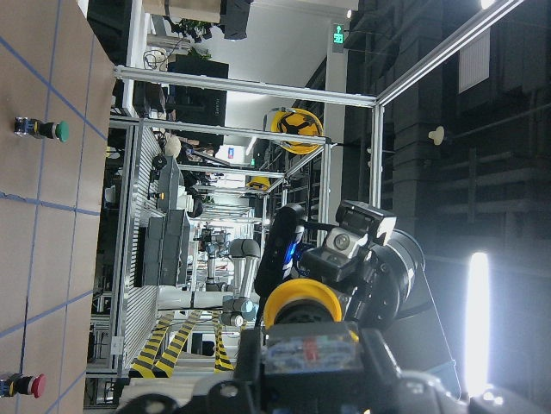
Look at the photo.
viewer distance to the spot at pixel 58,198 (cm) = 92
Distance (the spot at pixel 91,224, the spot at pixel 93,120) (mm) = 304
